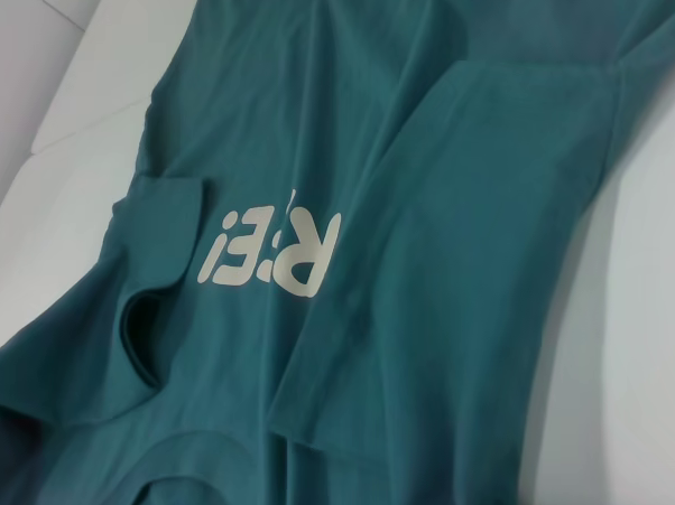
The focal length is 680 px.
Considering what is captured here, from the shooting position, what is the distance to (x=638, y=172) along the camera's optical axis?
0.255 metres

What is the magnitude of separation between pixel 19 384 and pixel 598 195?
37.9cm

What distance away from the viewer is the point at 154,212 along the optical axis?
1.649ft

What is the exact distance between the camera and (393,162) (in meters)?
0.325

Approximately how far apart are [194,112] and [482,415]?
399 mm

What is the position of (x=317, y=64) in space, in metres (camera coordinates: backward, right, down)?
(-0.450, -0.013, -0.124)

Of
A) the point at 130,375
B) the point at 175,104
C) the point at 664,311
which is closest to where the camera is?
the point at 664,311

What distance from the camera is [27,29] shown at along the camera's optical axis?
3.072ft

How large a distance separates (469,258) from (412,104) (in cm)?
9.9

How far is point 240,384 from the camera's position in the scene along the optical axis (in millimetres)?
355

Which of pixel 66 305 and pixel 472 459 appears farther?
pixel 66 305

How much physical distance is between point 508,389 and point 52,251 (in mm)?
532

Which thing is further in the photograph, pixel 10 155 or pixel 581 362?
pixel 10 155

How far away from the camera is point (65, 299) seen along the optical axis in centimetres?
50.2

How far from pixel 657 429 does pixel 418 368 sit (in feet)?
0.293

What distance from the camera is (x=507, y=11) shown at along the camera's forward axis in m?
0.340

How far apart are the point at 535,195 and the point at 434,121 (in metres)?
0.077

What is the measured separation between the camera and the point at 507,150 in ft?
0.952

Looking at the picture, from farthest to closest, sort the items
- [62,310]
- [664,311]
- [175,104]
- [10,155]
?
[10,155]
[175,104]
[62,310]
[664,311]

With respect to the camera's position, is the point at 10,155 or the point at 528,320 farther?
the point at 10,155

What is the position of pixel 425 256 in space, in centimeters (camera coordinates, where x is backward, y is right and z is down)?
(-29.1, 3.8, 0.2)

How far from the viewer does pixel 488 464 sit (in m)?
0.238

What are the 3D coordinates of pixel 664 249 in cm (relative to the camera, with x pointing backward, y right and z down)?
(-23.5, 11.2, -0.1)
